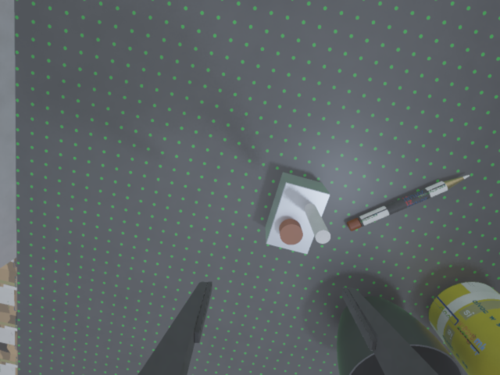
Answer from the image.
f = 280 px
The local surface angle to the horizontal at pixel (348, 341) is 82 degrees.
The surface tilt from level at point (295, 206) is 0 degrees.
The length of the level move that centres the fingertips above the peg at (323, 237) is 0.035 m.
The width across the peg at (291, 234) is 0.020 m.
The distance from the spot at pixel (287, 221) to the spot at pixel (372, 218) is 0.089 m.
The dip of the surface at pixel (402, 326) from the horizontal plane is 84 degrees.
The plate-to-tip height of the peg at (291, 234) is 0.011 m.
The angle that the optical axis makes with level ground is 72 degrees.
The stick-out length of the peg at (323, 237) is 0.050 m.
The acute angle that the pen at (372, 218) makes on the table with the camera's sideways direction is 27 degrees.
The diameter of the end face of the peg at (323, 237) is 0.010 m.
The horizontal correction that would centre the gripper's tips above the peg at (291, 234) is 0.022 m.
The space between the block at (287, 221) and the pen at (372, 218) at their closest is 0.036 m.
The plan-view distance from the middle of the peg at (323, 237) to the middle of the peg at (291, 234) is 0.025 m.
